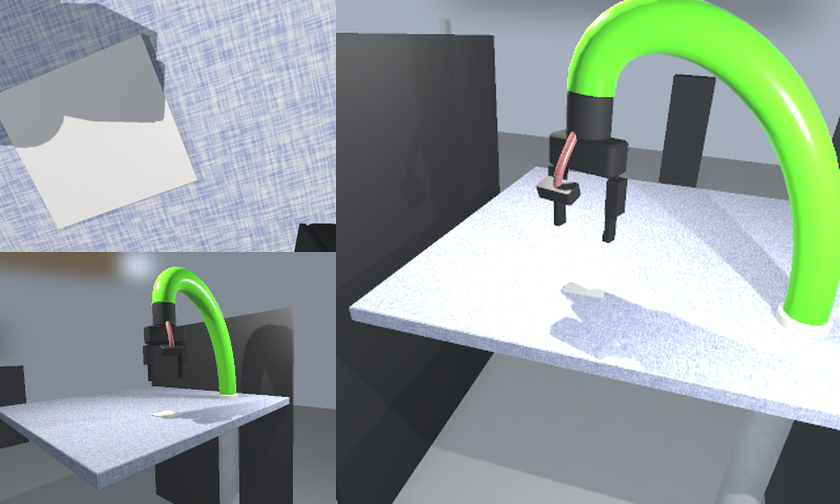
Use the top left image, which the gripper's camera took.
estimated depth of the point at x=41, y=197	21.4 centimeters
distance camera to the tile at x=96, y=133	20.3 centimeters
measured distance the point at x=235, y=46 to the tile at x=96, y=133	7.6 centimeters
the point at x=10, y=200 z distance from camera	21.4 centimeters
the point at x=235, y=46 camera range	19.8 centimeters
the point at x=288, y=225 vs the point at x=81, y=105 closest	the point at x=81, y=105
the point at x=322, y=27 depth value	19.8 centimeters
